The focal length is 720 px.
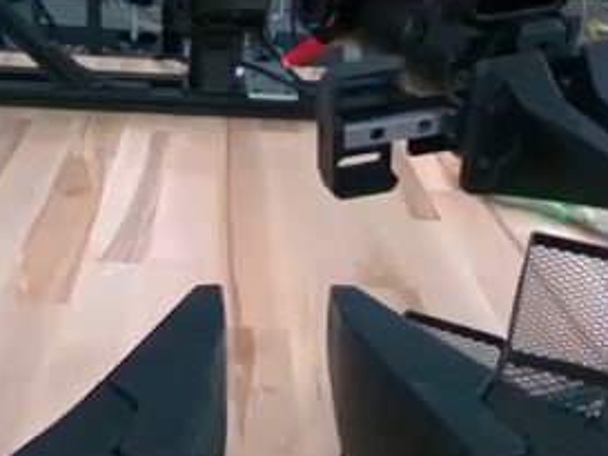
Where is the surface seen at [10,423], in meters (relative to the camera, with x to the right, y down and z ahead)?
(-0.141, 0.094, 0.338)

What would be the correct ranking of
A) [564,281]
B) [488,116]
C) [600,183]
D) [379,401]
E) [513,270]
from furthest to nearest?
[513,270] > [564,281] > [488,116] > [600,183] > [379,401]

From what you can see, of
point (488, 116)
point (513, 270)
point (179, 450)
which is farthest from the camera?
point (513, 270)

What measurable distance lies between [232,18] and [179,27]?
60 millimetres

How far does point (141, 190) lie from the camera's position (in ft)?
1.86

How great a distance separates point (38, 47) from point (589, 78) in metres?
0.55

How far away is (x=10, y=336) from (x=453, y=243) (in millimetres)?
314

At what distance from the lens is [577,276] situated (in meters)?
0.33

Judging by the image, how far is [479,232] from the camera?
567 millimetres

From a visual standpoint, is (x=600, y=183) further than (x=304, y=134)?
No

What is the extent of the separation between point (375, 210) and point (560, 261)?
25.5 centimetres

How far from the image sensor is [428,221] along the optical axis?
572 millimetres

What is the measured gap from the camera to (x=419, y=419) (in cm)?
7.7

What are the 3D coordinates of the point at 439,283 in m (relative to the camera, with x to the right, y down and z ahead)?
(0.088, 0.036, 0.495)

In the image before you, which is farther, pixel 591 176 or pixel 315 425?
pixel 315 425

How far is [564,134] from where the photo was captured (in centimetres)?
28.0

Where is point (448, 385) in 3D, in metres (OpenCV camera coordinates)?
(0.015, 0.016, 0.078)

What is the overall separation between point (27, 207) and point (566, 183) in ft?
1.26

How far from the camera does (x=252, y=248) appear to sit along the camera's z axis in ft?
1.67

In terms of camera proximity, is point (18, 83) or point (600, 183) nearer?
point (600, 183)

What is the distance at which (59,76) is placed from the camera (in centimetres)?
70.7

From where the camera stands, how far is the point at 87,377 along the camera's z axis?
0.38 metres

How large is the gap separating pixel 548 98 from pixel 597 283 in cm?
9.1
